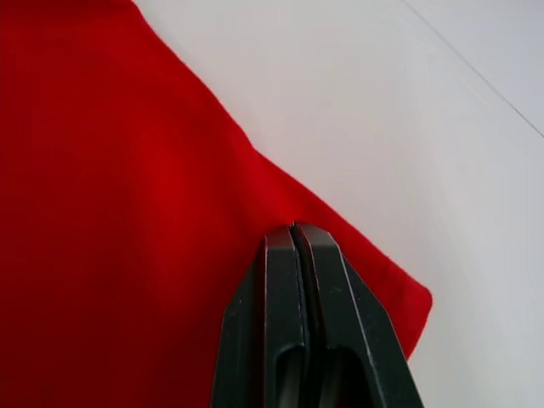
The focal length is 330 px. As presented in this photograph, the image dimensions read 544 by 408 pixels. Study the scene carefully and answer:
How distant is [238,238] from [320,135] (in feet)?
0.167

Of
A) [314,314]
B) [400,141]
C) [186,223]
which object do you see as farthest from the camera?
[400,141]

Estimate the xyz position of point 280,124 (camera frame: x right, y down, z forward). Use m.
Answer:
(0.003, -0.027, 0.116)

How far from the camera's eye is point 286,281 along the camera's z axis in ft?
0.211

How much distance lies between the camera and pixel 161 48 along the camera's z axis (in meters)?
0.117

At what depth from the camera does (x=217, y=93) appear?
0.110 metres

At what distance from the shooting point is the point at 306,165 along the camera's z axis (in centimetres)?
11.2

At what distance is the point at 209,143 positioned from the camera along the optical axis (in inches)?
4.12

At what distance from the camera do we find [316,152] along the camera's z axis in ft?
0.385

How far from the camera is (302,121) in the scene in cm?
12.2

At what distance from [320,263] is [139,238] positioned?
5.1cm

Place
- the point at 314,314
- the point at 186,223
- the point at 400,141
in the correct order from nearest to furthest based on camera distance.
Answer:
the point at 314,314 → the point at 186,223 → the point at 400,141

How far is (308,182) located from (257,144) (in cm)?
2.0

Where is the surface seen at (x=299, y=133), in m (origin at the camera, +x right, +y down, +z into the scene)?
(0.009, -0.024, 0.118)

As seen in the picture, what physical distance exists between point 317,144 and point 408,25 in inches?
4.36

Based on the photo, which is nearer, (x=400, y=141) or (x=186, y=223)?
(x=186, y=223)

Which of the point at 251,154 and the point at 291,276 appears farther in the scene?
the point at 251,154

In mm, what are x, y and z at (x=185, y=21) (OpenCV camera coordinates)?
(-33, -68, 124)

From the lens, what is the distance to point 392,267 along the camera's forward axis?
10.4cm

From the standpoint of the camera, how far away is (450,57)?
18.1 cm

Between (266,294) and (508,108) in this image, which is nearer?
(266,294)
